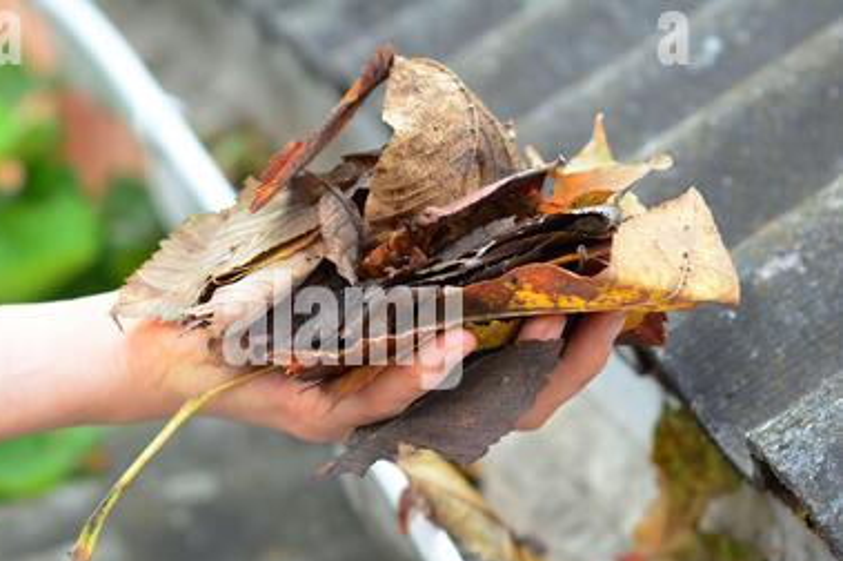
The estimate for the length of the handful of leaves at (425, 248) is 21 cm.
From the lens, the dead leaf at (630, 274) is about 71 cm away.
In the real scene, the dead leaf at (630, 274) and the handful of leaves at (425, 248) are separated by 8 cm, point to point.
